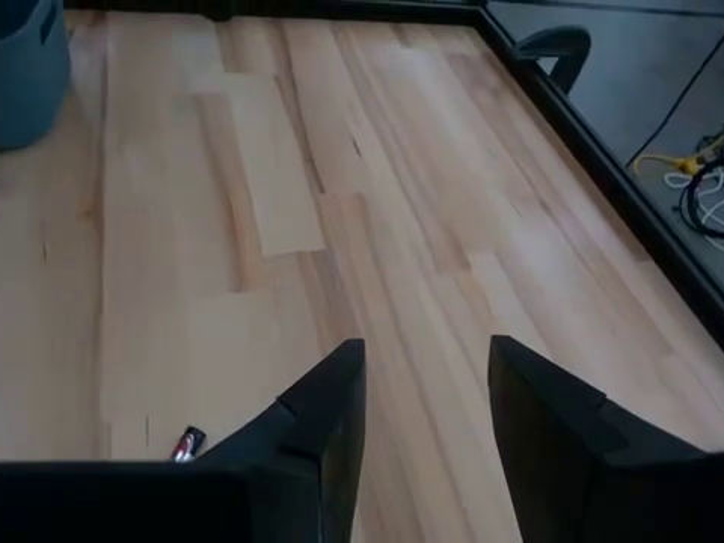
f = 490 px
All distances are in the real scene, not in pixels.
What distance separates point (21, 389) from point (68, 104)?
229 mm
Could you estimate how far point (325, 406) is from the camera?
73 mm
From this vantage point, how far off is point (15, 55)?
284 mm
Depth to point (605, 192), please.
415 mm
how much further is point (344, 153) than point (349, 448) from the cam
306 mm
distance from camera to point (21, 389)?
236 mm
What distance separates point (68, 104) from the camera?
366 mm
